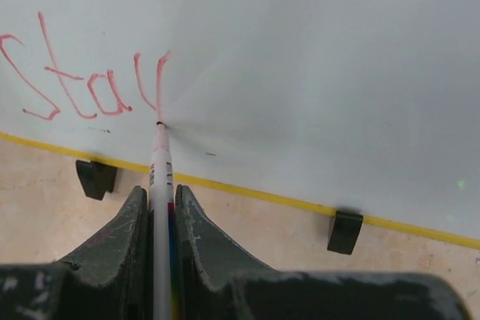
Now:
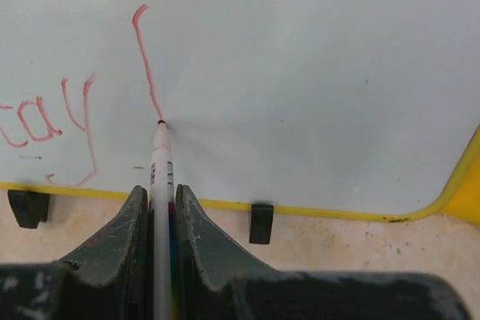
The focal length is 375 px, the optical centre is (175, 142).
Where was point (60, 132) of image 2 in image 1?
[129, 108]
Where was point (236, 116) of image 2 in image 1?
[332, 112]
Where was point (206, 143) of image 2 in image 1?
[291, 138]
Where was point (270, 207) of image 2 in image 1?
[359, 217]
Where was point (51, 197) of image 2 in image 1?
[118, 170]
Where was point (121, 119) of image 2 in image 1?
[195, 102]
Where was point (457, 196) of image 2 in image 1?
out of view
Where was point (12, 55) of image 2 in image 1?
[83, 24]
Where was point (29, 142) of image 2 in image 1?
[99, 115]
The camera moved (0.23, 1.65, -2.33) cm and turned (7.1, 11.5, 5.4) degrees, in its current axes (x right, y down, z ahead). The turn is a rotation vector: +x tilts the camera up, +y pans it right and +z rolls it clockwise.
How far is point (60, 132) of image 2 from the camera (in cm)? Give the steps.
Same point in image 1: (129, 108)
Lens distortion: small
Corrected for the turn = (129, 108) rotated by (-7.1, -11.5, -5.4) degrees = (49, 162)
Shift in y = 162 - 132 = 30 px
Pixels from centre = 162 - 142 = 20 px
Depth = (focal length * move down - pixels from centre * move ahead) / shift = (375 * 1.65 - 20 * (-2.33)) / 30 = (618.75 - (-46.6)) / 30 = 665.35 / 30 = 22.2 cm
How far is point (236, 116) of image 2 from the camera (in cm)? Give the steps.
Same point in image 1: (332, 112)
Lens distortion: small
Corrected for the turn = (332, 112) rotated by (-7.1, -11.5, -5.4) degrees = (248, 149)
Shift in y = 149 - 116 = 33 px
Pixels from centre = 149 - 142 = 7 px
Depth = (focal length * move down - pixels from centre * move ahead) / shift = (375 * 1.65 - 7 * (-2.33)) / 33 = (618.75 - (-16.31)) / 33 = 635.06 / 33 = 19.2 cm
